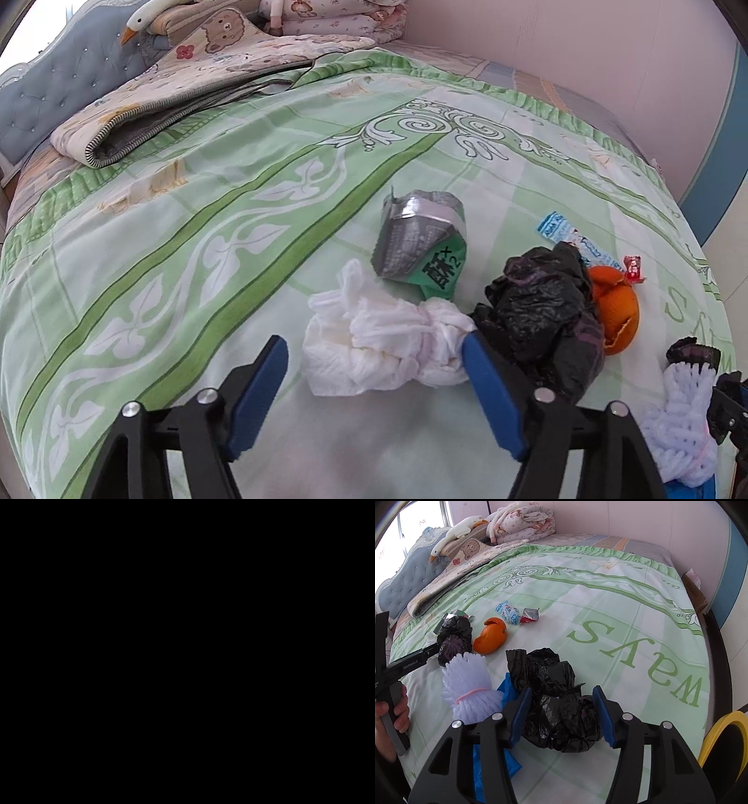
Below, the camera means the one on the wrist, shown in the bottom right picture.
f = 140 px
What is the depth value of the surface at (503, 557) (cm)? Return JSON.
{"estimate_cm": 60.5}
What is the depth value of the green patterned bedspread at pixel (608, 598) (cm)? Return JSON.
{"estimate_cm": 25.0}
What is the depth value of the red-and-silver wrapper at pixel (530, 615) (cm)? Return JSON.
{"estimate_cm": 21.0}
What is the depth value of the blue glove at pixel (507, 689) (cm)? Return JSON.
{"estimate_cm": 12.0}
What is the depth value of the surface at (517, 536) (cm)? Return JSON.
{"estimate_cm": 93.2}
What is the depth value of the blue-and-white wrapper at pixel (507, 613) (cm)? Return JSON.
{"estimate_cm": 23.2}
